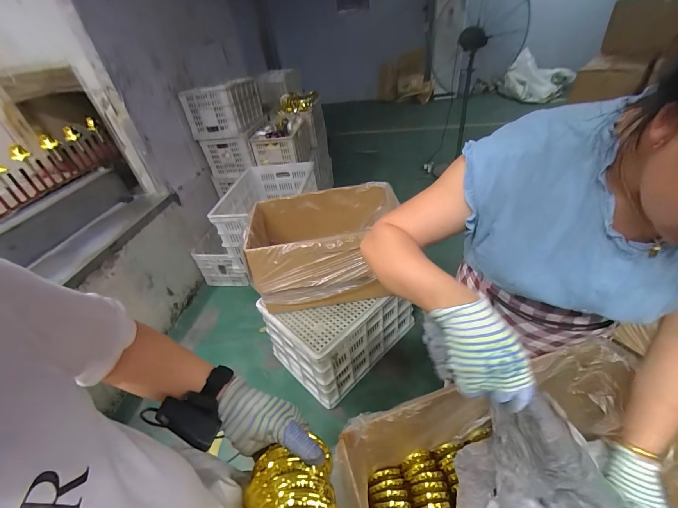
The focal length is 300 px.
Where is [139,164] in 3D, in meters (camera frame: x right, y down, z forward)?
(-1.197, -0.540, 1.814)

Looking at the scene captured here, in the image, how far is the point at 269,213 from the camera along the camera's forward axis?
56.14 inches

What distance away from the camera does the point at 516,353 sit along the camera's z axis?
1.086 ft

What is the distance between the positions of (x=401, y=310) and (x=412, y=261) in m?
1.149

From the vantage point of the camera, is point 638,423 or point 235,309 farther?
point 235,309

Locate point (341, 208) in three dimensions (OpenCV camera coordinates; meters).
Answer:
(0.014, -0.222, 1.476)

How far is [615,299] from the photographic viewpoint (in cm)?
45.3

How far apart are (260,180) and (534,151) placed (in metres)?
1.946

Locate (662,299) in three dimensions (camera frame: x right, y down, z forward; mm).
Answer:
(485, 68, 453)

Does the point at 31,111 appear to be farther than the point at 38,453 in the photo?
Yes

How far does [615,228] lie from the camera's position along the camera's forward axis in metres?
0.403

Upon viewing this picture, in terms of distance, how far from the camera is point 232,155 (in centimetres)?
201.0

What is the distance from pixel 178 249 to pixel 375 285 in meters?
1.333

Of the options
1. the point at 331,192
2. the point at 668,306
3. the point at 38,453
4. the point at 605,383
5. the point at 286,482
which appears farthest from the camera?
the point at 331,192

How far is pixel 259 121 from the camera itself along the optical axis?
2120 mm

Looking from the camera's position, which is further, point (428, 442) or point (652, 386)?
point (428, 442)

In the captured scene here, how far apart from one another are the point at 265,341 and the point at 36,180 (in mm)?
1474

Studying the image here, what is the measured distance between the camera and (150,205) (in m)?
1.932

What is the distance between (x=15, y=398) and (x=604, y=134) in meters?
0.595

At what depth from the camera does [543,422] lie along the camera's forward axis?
0.376 meters

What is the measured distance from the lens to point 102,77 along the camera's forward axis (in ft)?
5.060

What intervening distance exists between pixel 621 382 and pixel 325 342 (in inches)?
34.62

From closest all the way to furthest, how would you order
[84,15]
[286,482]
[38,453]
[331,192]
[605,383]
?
[38,453] → [286,482] → [605,383] → [331,192] → [84,15]
